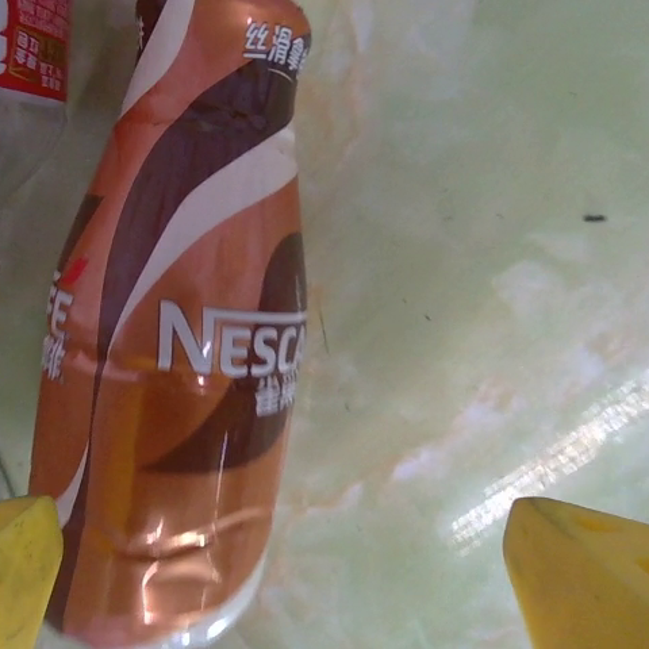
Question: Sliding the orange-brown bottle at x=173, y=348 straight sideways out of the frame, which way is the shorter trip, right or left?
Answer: Left.

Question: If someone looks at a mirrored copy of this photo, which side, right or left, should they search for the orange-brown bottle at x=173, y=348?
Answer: Right.

